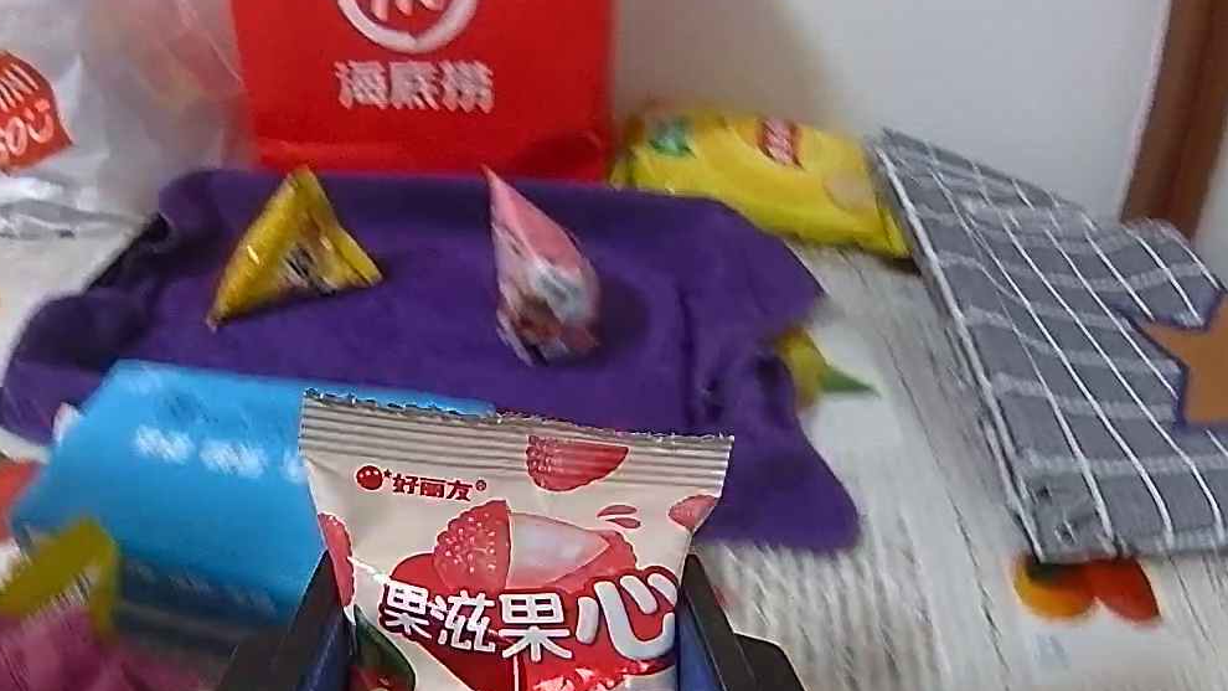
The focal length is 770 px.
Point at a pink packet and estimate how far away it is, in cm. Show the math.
Position in the image: (537, 278)
Edges: (495, 269), (589, 262)
Apparent size = sqrt((589 - 495)^2 + (269 - 262)^2) = 94 px
True size ≈ 4.1 cm
Distance = focal length * true size / apparent size = 770 * 4.1 / 94 = 33.6 cm
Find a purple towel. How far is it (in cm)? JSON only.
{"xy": [419, 343], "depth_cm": 36.3}
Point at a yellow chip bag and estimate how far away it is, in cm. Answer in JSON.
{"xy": [754, 166], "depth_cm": 43.3}
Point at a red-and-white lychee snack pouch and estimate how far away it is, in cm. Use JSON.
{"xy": [514, 637], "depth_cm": 9.4}
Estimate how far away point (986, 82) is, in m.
0.460
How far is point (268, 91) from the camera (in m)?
0.431
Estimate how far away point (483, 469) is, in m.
0.105
